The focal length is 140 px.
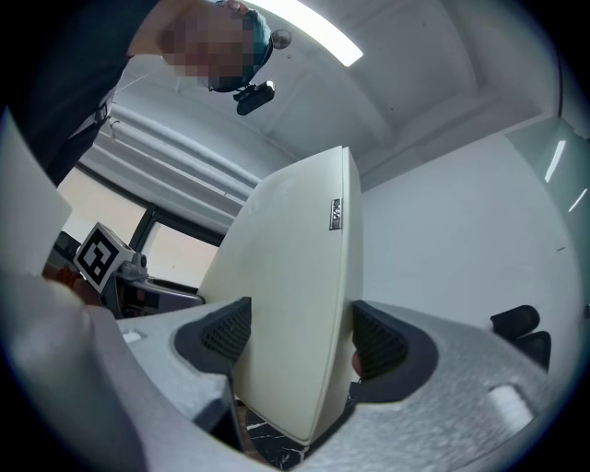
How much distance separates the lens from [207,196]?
47.61 inches

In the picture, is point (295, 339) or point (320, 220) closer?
point (295, 339)

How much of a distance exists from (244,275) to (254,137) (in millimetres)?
2154

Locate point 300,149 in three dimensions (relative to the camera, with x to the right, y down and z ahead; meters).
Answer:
(0.048, -1.264, 1.902)

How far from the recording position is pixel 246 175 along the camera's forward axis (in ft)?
3.16

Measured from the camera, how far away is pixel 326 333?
66 mm

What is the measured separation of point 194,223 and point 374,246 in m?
1.82

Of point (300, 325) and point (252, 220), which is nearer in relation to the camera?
point (300, 325)

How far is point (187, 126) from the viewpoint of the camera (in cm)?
118.0

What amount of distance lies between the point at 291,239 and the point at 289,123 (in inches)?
82.83

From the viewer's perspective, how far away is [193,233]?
1279mm

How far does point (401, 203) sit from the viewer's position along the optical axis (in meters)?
1.04

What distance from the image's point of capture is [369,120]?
1.37 metres

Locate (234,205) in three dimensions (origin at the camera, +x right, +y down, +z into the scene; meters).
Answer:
(-0.615, -0.286, 1.294)

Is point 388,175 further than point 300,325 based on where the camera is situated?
Yes

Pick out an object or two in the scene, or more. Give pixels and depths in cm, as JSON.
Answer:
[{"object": "panel", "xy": [295, 305], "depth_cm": 8.6}]

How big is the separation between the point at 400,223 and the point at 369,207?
40.5 centimetres

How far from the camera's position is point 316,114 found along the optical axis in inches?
57.55
